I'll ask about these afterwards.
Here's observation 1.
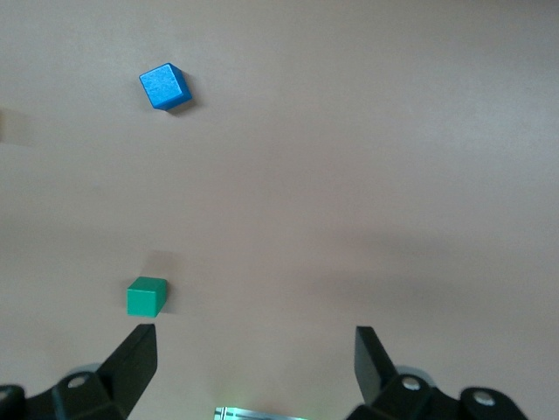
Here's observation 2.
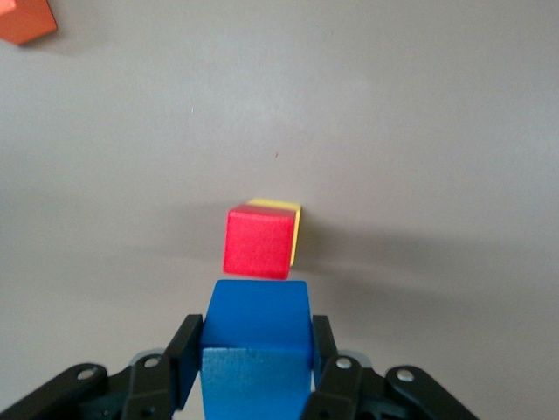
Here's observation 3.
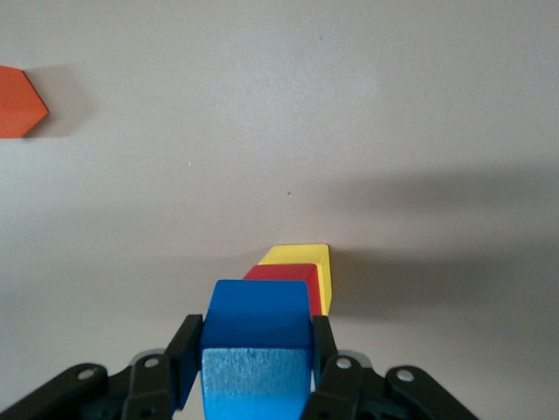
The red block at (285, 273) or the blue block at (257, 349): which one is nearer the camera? blue block
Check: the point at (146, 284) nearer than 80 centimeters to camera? yes
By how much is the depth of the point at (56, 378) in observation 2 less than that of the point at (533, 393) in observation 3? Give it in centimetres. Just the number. 17.6
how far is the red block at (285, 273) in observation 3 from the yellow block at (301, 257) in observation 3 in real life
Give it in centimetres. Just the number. 4.1
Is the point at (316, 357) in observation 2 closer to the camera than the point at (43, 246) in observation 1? yes
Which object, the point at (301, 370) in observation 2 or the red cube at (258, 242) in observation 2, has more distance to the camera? red cube at (258, 242) in observation 2
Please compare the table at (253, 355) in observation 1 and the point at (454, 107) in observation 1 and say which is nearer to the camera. point at (454, 107) in observation 1
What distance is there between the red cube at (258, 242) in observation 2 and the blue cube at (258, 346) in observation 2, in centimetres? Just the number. 12.0
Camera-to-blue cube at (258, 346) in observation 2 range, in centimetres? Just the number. 13.0
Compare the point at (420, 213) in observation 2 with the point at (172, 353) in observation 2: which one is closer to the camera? point at (172, 353) in observation 2
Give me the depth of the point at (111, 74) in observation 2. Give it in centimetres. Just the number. 33.6
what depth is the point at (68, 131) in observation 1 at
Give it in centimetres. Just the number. 54.3
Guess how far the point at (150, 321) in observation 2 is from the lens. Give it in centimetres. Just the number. 37.1
